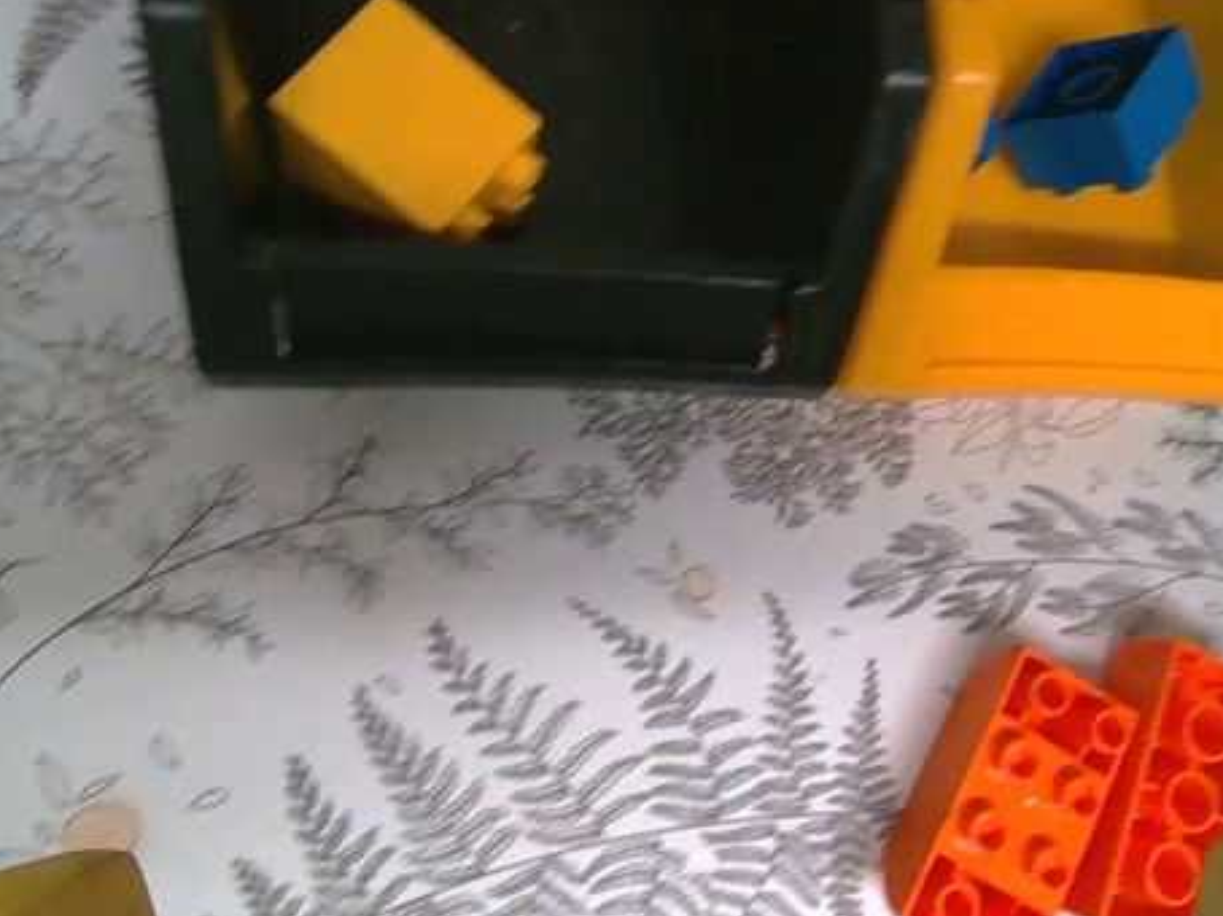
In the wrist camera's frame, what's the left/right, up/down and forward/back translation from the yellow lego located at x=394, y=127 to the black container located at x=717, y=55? right by 6.3 cm, up by 3.6 cm, forward by 5.2 cm
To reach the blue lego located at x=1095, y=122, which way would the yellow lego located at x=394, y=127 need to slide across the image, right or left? right
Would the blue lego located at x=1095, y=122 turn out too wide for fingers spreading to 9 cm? nope
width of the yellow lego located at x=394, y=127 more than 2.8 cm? yep
